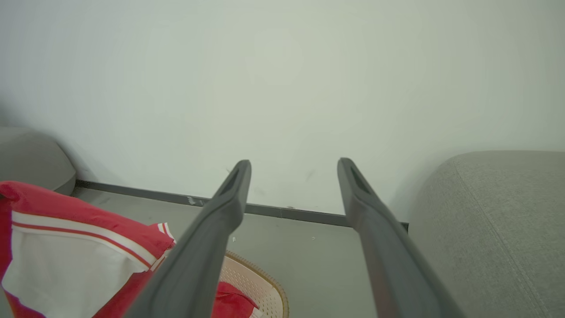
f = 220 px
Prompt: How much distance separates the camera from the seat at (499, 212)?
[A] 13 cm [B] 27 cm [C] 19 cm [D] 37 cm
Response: B

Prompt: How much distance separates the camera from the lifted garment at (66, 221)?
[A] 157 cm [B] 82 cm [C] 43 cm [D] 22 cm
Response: D

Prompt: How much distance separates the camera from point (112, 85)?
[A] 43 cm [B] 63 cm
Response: B

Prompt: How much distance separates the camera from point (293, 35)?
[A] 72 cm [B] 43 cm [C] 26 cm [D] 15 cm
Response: B

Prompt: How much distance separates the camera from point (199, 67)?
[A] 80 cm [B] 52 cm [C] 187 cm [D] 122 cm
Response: B

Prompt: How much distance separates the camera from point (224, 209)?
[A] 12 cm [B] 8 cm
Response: B

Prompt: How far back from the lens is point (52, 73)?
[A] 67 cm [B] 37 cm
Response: A

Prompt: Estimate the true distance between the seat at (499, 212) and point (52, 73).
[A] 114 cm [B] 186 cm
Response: A

